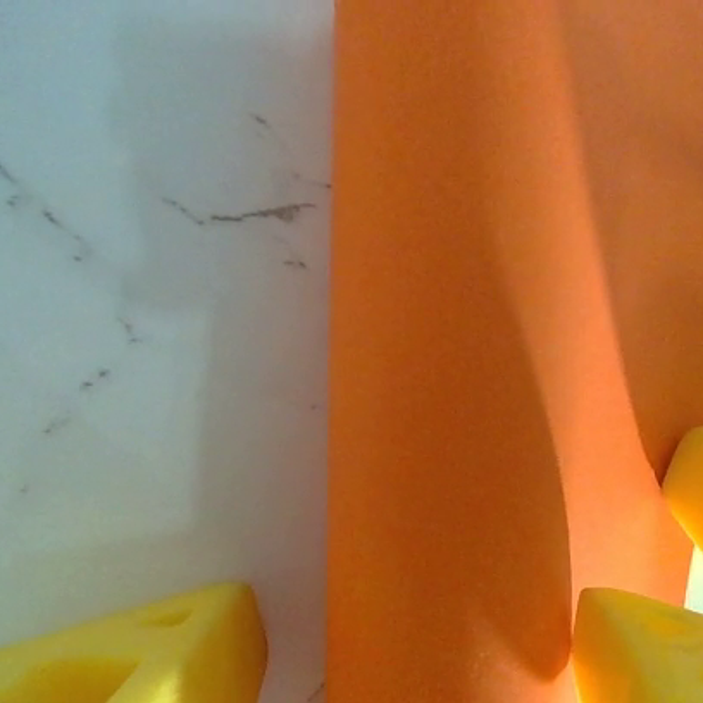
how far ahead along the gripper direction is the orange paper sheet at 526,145 28 millimeters
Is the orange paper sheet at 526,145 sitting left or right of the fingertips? Right
